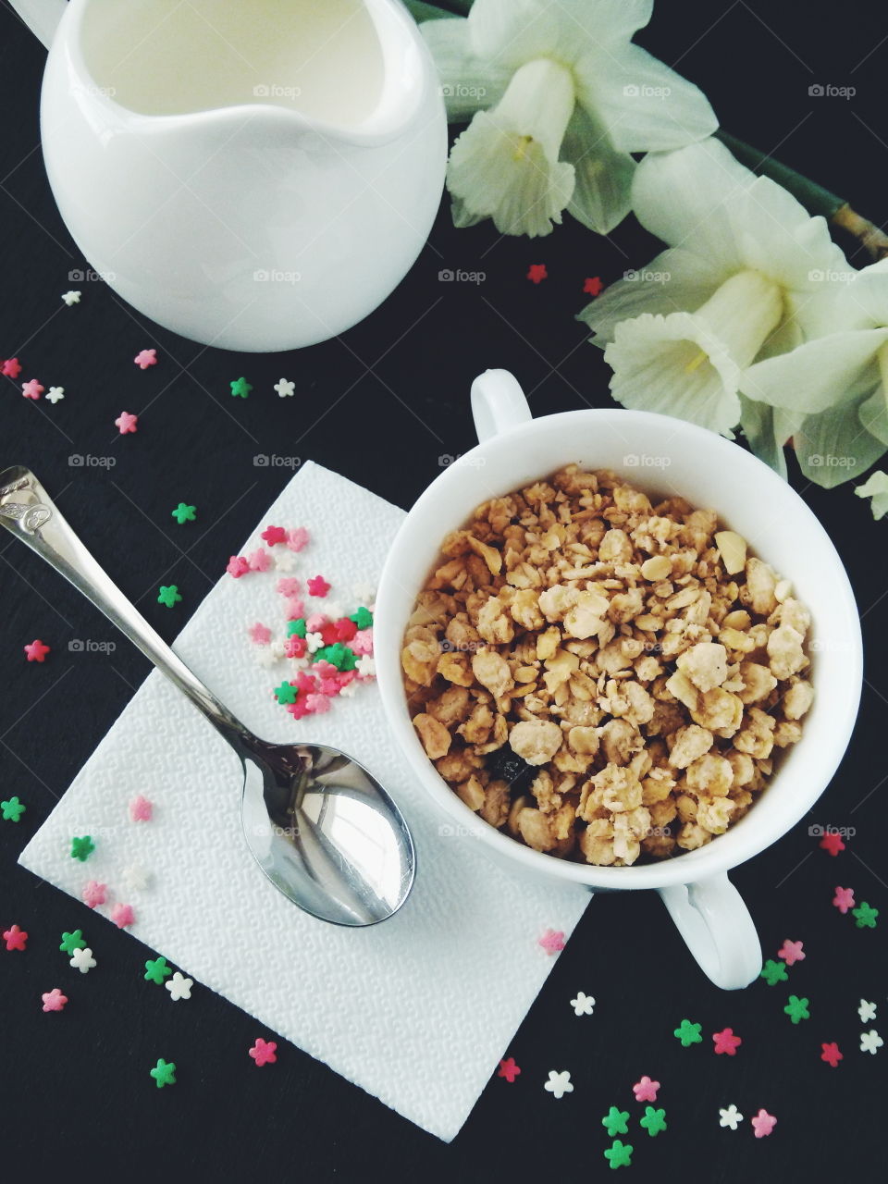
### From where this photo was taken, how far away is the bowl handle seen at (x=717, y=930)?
Approximately 13.6 inches.

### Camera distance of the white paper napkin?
Approximately 15.9 inches.

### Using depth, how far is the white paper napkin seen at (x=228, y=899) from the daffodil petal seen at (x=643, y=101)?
Approximately 8.6 inches.

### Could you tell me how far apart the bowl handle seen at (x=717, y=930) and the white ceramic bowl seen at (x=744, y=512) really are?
Approximately 3.7 inches.

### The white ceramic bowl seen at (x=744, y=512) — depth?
Approximately 14.5 inches.

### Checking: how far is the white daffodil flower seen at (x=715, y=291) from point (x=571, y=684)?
Approximately 4.3 inches.

